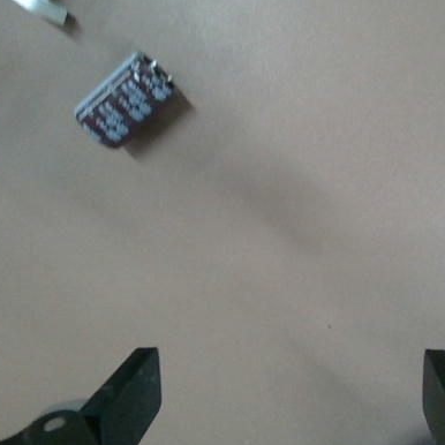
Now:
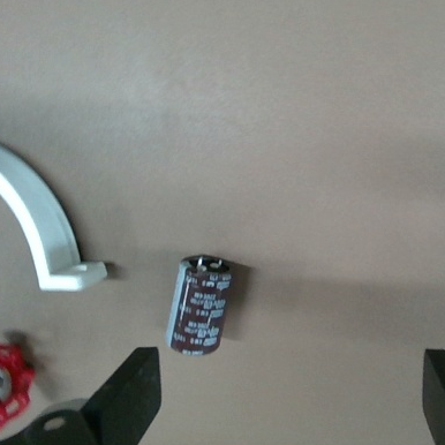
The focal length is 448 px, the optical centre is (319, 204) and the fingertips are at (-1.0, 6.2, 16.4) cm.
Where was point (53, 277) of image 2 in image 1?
out of view
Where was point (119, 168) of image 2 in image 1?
out of view
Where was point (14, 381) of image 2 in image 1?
out of view
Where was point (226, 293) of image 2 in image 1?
[157, 105]
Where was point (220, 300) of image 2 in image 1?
[148, 106]
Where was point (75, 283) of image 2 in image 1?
[29, 1]
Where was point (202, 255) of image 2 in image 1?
[157, 62]
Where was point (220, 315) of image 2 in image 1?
[138, 120]
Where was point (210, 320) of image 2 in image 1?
[126, 117]
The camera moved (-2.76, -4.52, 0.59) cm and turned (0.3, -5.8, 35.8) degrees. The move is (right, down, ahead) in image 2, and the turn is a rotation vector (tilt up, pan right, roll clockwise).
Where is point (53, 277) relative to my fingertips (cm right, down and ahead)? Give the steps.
Same point in image 1: out of view, so can't triangulate
Depth ≈ 23.6 cm
Right of the camera ≈ -14.2 cm
Down from the camera ≈ 3.9 cm
Offset = (right, down, depth) − fingertips = (-14.2, 3.9, 23.6) − (-1.0, 6.2, 16.4) = (-13.2, -2.3, 7.2) cm
Would closing now pinch that exact spot? no
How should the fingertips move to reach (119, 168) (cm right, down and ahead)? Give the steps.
Same point in image 1: out of view, so can't triangulate
Depth ≈ 25.0 cm
Right of the camera = (x − centre x) × depth / focal length = (119 − 319) × 25.0 / 448 = -11.2 cm
Down from the camera = (y − centre y) × depth / focal length = (168 − 204) × 25.0 / 448 = -2.0 cm
Offset = (right, down, depth) − fingertips = (-11.2, -2.0, 25.0) − (-1.0, 6.2, 16.4) = (-10.2, -8.2, 8.6) cm
Would closing now pinch that exact spot? no
